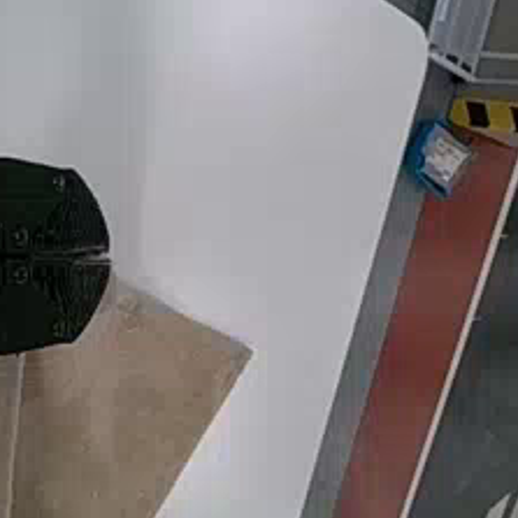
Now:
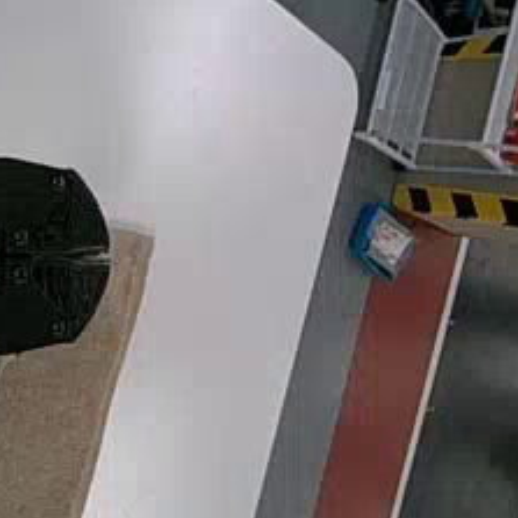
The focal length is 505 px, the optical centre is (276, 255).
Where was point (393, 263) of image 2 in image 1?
[448, 179]
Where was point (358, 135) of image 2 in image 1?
hidden
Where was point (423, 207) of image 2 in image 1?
[481, 122]
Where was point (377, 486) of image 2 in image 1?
[423, 388]
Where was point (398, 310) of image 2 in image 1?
[450, 225]
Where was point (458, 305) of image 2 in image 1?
[512, 220]
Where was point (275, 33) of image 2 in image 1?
[359, 13]
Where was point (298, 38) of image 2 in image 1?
[378, 13]
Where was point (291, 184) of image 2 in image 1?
[369, 141]
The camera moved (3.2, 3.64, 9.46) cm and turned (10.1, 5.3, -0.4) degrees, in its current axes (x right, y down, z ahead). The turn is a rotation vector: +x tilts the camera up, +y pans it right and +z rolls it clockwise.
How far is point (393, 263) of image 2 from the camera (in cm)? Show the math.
Match in image 1: (448, 179)
Lens distortion: small
With the camera's turn undone = (448, 179) rotated by (-10.1, -5.3, 0.4) degrees = (396, 270)
Shift in y = 270 - 263 = 7 px, too small to triangulate
Depth by eye ~ 196.4 cm
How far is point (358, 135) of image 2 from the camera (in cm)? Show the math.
Match in image 1: hidden, so can't triangulate
Depth by eye ~ 179.9 cm
